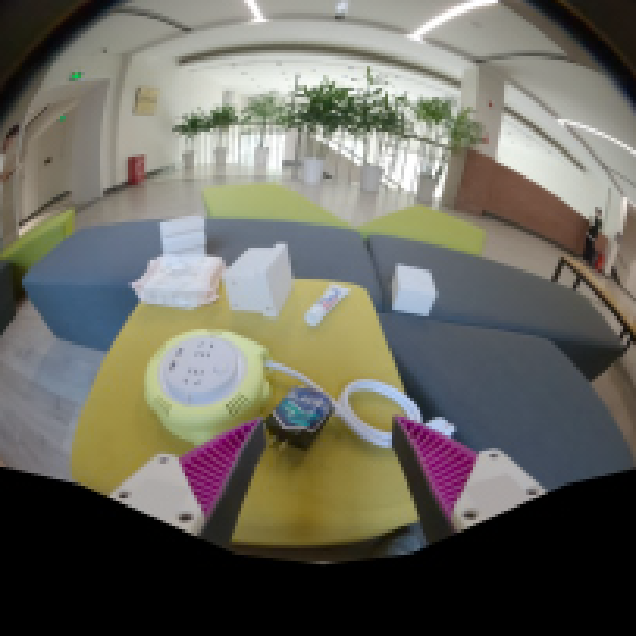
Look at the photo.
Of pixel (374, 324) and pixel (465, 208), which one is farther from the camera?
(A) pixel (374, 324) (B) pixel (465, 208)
(B) pixel (465, 208)

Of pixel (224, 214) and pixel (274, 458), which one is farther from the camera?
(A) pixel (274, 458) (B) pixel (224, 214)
(B) pixel (224, 214)

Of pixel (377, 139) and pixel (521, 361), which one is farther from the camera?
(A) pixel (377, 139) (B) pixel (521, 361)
(A) pixel (377, 139)

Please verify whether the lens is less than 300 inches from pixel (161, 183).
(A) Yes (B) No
(A) Yes

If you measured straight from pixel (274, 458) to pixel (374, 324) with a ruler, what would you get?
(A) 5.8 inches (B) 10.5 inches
(B) 10.5 inches

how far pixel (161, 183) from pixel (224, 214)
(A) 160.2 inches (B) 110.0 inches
(A) 160.2 inches

